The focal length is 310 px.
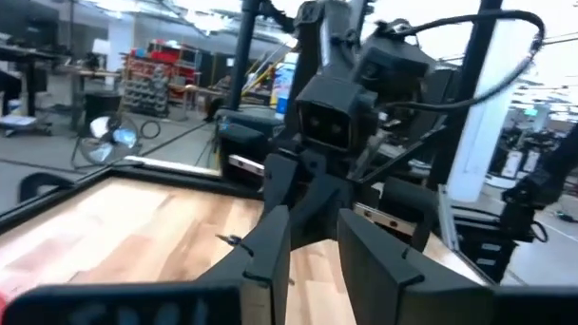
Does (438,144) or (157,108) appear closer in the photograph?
(438,144)

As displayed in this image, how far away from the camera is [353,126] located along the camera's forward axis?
0.226 metres

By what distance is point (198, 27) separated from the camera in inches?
181.15

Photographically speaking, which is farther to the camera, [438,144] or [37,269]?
[438,144]

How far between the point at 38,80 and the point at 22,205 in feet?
13.905

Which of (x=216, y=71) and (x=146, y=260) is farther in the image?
(x=216, y=71)

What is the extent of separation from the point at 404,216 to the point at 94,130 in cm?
331.6

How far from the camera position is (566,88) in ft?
13.385

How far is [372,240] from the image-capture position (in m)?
0.079

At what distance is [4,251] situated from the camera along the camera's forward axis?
1.199 feet

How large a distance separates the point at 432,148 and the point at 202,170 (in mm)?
546

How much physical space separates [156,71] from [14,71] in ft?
5.358

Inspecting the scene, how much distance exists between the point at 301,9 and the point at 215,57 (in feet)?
15.079

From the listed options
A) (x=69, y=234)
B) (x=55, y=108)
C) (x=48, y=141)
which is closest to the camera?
(x=69, y=234)

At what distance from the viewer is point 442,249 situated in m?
0.615

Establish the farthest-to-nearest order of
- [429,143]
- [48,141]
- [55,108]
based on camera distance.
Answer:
[55,108] > [48,141] > [429,143]

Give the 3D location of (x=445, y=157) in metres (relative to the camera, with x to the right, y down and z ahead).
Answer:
(0.352, -0.012, 0.690)

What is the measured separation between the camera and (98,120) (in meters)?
2.941

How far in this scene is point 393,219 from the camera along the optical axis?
230 mm

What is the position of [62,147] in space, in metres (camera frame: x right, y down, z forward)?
(-2.372, -0.154, 3.196)

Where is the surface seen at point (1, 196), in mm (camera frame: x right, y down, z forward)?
(-1986, 233, 2106)

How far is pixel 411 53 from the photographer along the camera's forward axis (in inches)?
10.77

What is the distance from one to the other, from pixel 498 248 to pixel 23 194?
97.9cm
